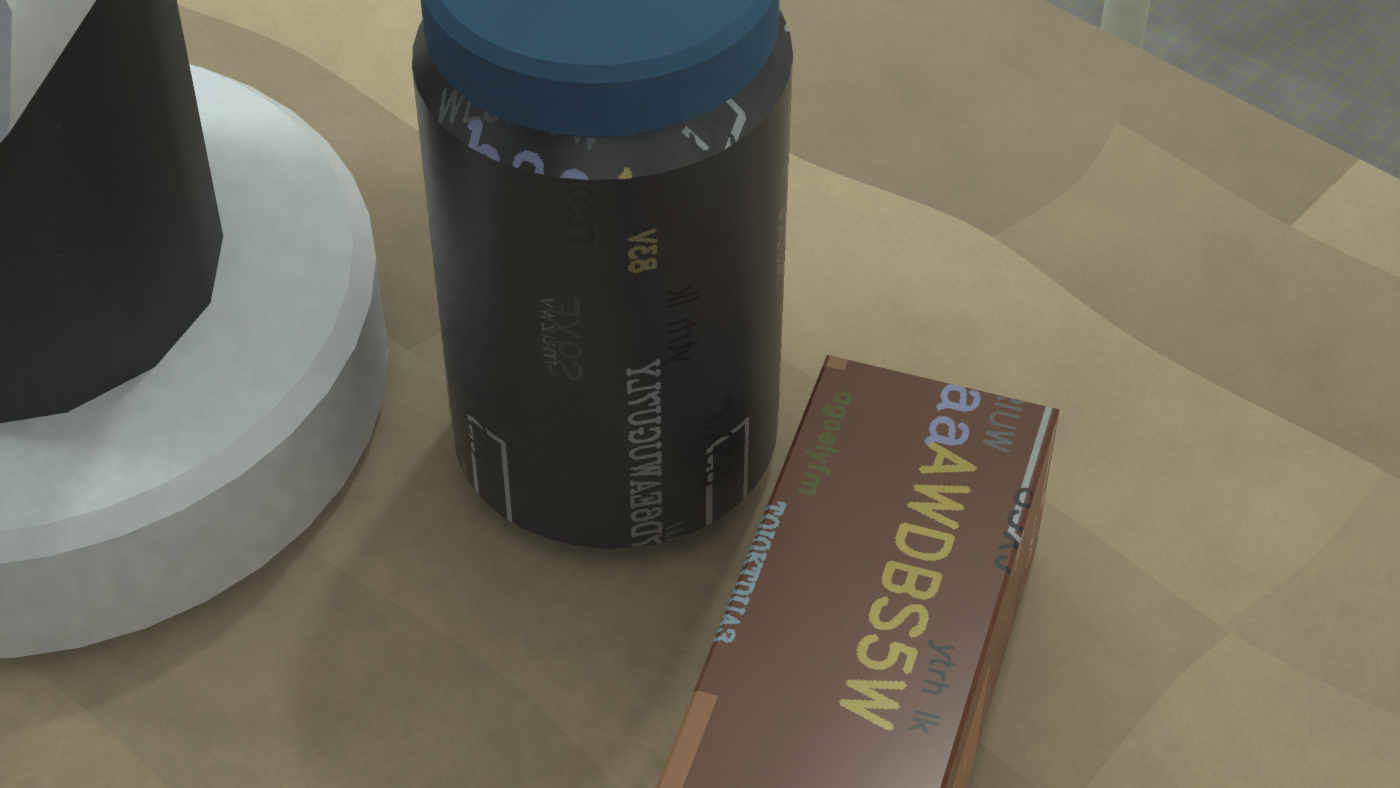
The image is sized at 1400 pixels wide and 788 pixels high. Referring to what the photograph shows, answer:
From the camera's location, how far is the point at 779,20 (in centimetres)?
41.4

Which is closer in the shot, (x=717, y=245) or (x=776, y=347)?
(x=717, y=245)

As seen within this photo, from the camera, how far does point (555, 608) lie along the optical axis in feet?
1.501

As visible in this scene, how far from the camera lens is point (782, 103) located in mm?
405

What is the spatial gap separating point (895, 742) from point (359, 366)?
0.138m

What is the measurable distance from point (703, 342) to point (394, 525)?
0.272ft

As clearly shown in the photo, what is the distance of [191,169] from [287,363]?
0.130 ft

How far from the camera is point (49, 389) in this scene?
0.438 metres

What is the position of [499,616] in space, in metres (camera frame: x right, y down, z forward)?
(-0.038, 0.042, 0.456)

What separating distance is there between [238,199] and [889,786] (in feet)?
0.611

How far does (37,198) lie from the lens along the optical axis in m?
0.408

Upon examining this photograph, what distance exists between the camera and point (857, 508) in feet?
1.377

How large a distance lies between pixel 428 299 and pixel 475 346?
82 millimetres

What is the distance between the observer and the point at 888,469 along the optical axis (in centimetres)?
42.6

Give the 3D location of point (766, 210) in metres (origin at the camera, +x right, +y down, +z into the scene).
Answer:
(0.011, -0.031, 0.417)

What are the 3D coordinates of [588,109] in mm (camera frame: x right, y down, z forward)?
(-18, -45, 382)

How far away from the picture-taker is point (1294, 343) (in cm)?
50.4

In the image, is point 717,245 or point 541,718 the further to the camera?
point 541,718

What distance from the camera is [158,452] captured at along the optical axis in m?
0.437

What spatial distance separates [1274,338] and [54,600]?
0.821ft
